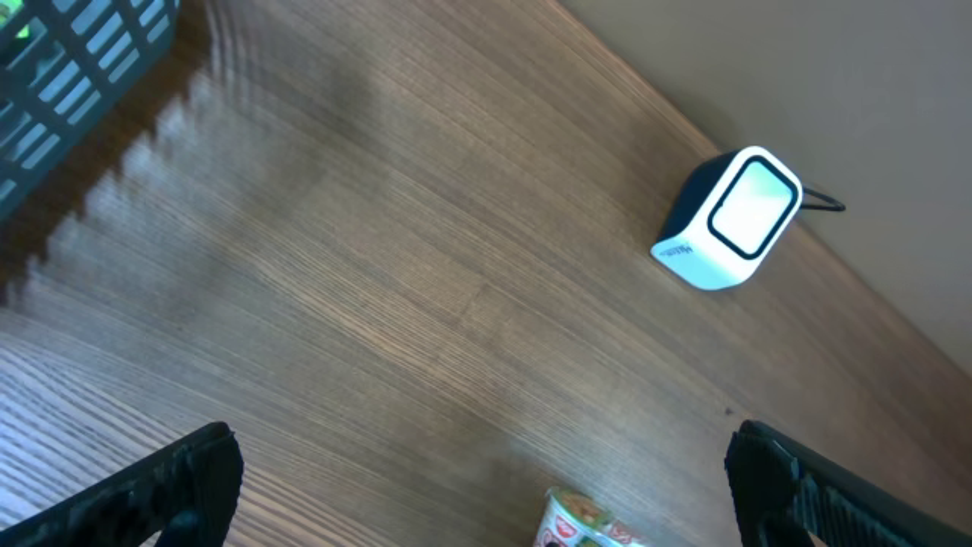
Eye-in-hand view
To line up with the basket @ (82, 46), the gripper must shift left.
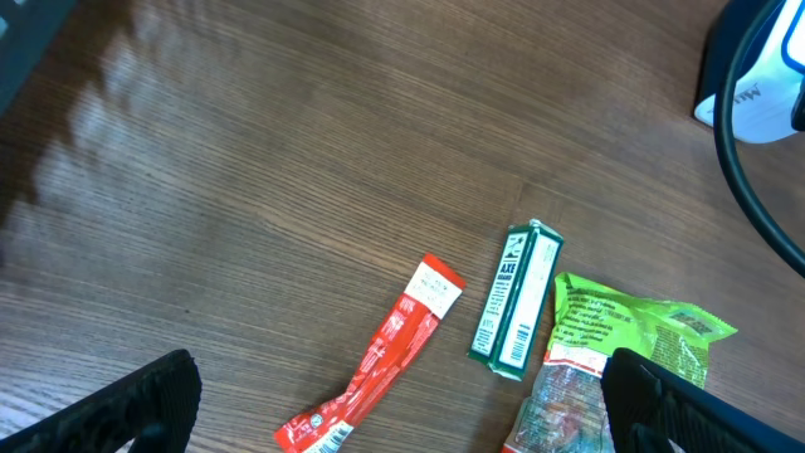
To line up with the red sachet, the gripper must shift left.
